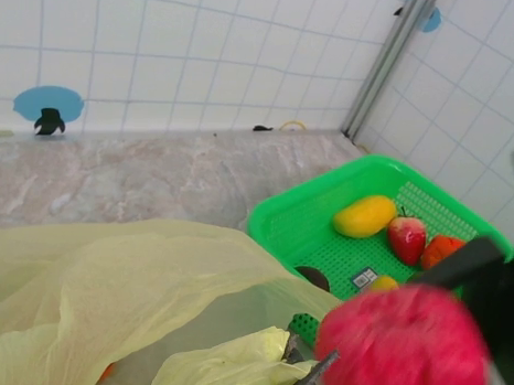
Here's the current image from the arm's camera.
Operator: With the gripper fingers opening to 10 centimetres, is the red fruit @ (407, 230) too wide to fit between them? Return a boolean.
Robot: false
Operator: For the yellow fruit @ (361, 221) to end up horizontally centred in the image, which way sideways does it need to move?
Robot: left
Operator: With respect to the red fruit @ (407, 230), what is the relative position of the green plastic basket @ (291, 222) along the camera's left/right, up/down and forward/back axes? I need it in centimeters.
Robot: left: 17.9 centimetres, up: 1.1 centimetres and back: 10.9 centimetres
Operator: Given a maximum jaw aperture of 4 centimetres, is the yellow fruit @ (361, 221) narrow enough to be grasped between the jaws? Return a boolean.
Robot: false
